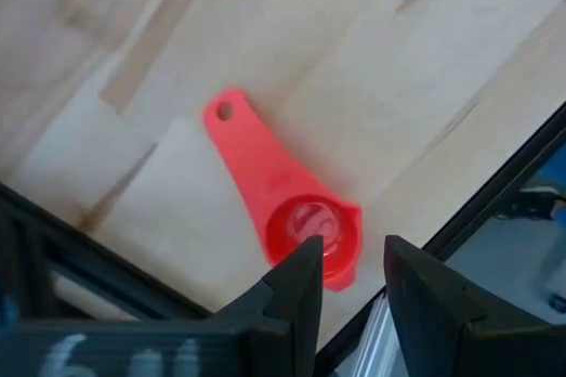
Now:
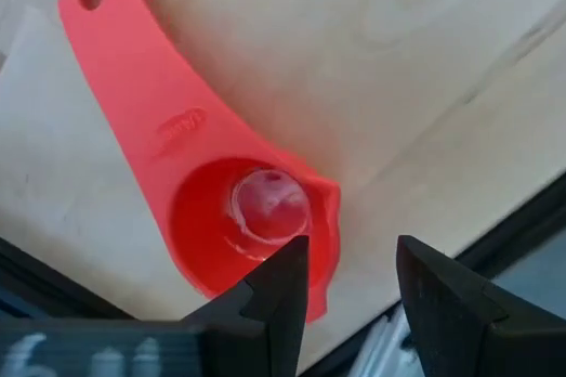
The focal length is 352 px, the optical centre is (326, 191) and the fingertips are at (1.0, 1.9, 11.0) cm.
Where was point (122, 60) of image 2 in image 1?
[247, 149]
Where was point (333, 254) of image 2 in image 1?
[358, 248]
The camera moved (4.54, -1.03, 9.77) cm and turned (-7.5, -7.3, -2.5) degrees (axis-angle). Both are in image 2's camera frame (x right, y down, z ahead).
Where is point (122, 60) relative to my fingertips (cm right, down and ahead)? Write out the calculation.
Same point in image 1: (247, 149)
Lens distortion: small
Without the rotation = (247, 149) rotated by (7.5, 7.3, 2.5) degrees = (295, 100)
Parallax in x = 295 - 122 = 173 px
Pixels from centre = 295 - 326 = -31 px
Depth = (focal length · move right - pixels from centre · move ahead) / parallax = (352 · 4.54 - (-31) · 9.77) / 173 = (1598.08 - (-302.87)) / 173 = 1900.95 / 173 = 11.0 cm
Right of the camera = (x - centre x) · depth / focal length = (122 - 326) · 11.0 / 352 = -6.4 cm
Down from the camera = (y - centre y) · depth / focal length = (60 - 191) · 11.0 / 352 = -4.1 cm
From the fingertips = (right, down, depth) - fingertips = (-6.4, -4.1, 11.0) - (1.0, 1.9, 11.0) = (-7.4, -6.0, 0.0) cm
If I closed now, would that point be between the fingertips? no
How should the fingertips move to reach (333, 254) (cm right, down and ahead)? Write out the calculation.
Same point in image 1: (358, 248)
Lens distortion: small
Without the rotation = (358, 248) rotated by (7.5, 7.3, 2.5) degrees = (402, 204)
Parallax in x = 402 - 333 = 69 px
Pixels from centre = 402 - 326 = 76 px
Depth = (focal length · move right - pixels from centre · move ahead) / parallax = (352 · 4.54 - 76 · 9.77) / 69 = (1598.08 - 742.52) / 69 = 855.56 / 69 = 12.4 cm
Right of the camera = (x - centre x) · depth / focal length = (333 - 326) · 12.4 / 352 = 0.2 cm
Down from the camera = (y - centre y) · depth / focal length = (254 - 191) · 12.4 / 352 = 2.2 cm
From the fingertips = (right, down, depth) - fingertips = (0.2, 2.2, 12.4) - (1.0, 1.9, 11.0) = (-0.8, 0.3, 1.4) cm
If I closed now, would that point be between the fingertips? maybe
